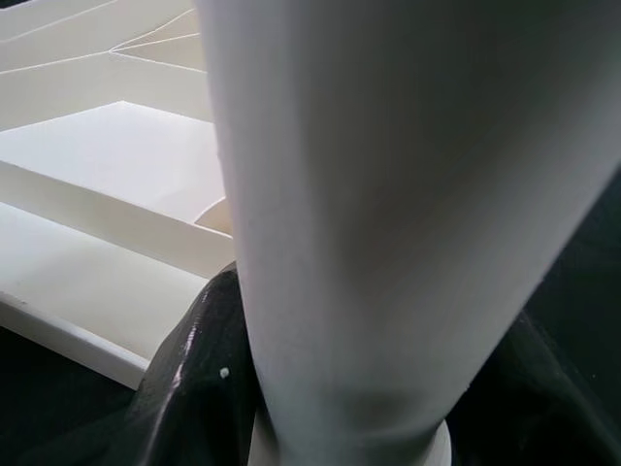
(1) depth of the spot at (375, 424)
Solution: Close to 0.057 metres.
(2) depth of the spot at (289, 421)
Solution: Close to 0.061 metres.
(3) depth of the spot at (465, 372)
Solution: Close to 0.057 metres.
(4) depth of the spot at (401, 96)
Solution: Close to 0.043 metres.
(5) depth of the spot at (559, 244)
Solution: Close to 0.060 metres.
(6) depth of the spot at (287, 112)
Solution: Close to 0.049 metres.
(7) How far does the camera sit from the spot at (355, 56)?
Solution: It's 0.043 metres away.
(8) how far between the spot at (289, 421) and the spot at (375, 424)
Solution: Close to 0.014 metres.
